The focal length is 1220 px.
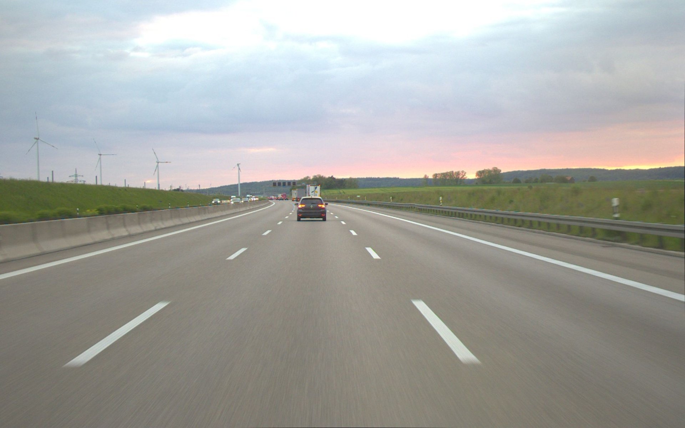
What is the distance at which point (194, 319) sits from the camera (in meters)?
14.4

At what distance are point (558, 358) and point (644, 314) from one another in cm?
425

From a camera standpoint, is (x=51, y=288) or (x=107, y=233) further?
(x=107, y=233)

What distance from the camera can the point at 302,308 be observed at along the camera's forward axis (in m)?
15.7

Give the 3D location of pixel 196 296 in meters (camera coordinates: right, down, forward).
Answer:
(-2.08, 1.24, 17.67)

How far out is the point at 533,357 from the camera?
11100 millimetres

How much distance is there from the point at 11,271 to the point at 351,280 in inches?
260

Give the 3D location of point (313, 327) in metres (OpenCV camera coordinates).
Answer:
(-0.30, 1.30, 13.54)

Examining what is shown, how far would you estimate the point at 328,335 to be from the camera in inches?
507

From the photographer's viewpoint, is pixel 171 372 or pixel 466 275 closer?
pixel 171 372

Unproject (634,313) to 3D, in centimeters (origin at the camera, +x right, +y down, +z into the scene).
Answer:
(363, 128, 1507)

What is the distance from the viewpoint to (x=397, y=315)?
48.7ft

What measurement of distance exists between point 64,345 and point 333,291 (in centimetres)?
684

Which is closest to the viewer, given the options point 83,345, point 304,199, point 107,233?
point 83,345

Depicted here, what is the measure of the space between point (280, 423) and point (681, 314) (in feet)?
27.6

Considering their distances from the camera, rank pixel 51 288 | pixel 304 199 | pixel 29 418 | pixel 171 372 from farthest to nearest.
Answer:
1. pixel 304 199
2. pixel 51 288
3. pixel 171 372
4. pixel 29 418

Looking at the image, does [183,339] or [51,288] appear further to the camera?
[51,288]

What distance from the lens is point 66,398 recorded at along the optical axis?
29.4ft

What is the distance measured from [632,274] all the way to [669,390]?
13.5 meters

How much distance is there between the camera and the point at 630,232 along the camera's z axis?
37.3 metres

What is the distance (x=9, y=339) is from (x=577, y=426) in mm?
6713

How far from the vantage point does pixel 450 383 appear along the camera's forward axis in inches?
381

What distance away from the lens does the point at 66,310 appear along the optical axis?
15548 mm
